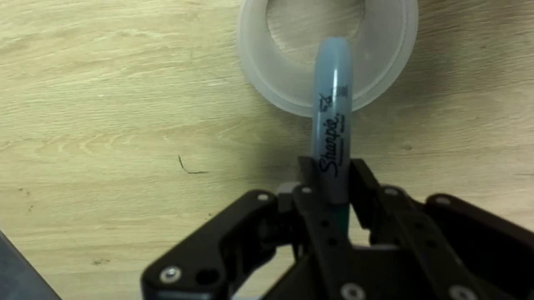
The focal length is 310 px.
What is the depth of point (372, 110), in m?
0.31
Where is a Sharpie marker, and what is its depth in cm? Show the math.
Location: (332, 76)
Endpoints: (312, 133), (350, 134)
Apparent span = √((350 - 312)² + (134 - 133)²) = 38 px
True span ≈ 1.9 cm
Depth = focal length · true span / apparent span = 310 · 1.9 / 38 = 15.5 cm
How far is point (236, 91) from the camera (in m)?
0.30
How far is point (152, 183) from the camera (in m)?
0.36
